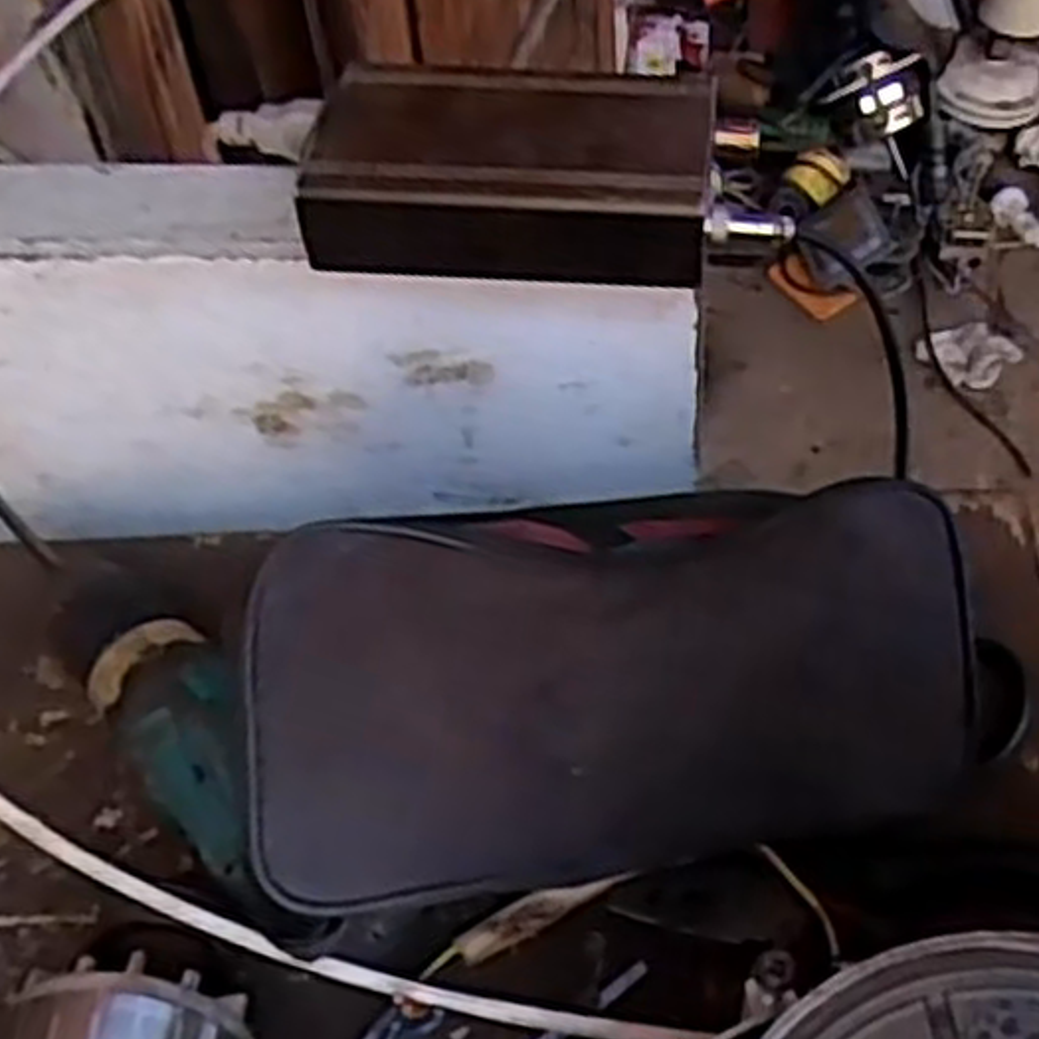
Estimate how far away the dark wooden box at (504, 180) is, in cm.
50.3
